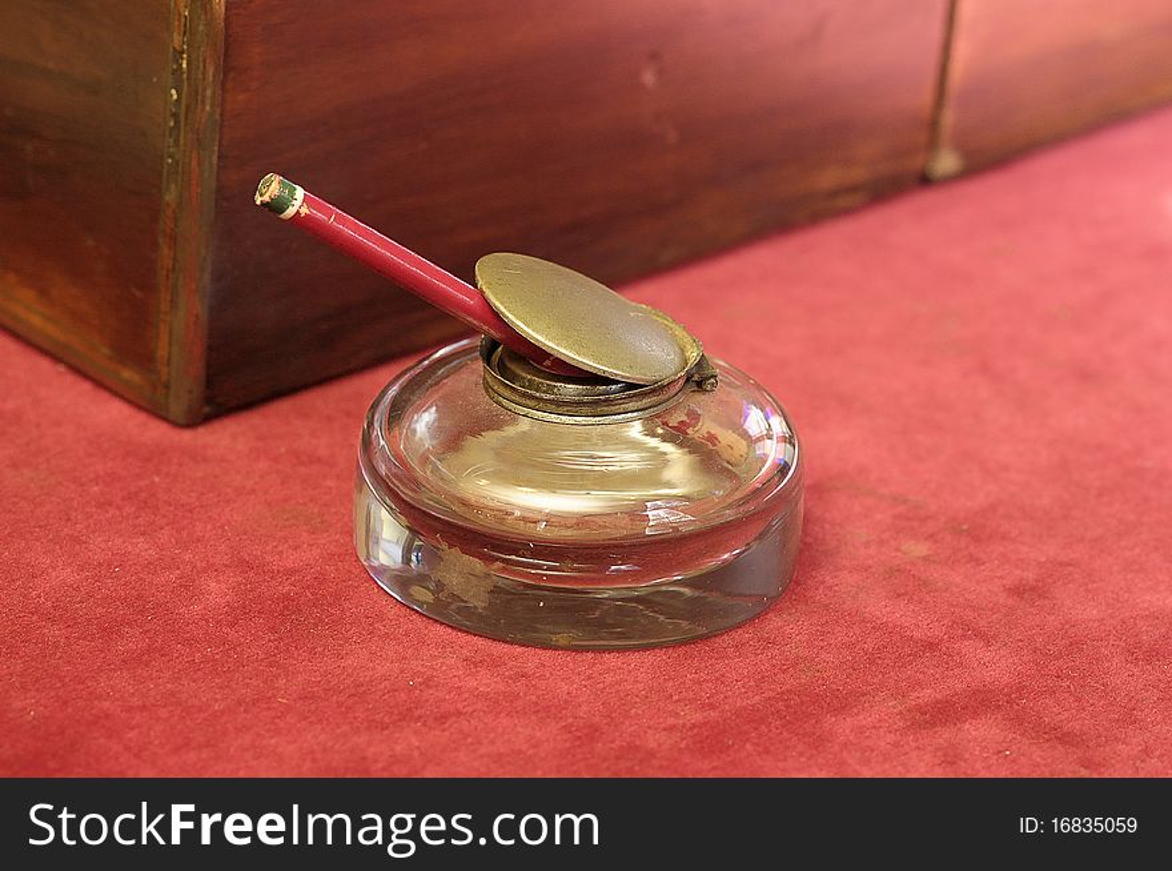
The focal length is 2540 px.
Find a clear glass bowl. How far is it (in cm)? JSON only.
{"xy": [574, 512], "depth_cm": 58.1}
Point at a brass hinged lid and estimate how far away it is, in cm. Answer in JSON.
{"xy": [585, 321], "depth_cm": 59.4}
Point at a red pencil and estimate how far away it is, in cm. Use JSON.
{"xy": [397, 264], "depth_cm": 59.0}
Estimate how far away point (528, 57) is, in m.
0.721
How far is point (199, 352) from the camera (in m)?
0.672
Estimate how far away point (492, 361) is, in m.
0.611
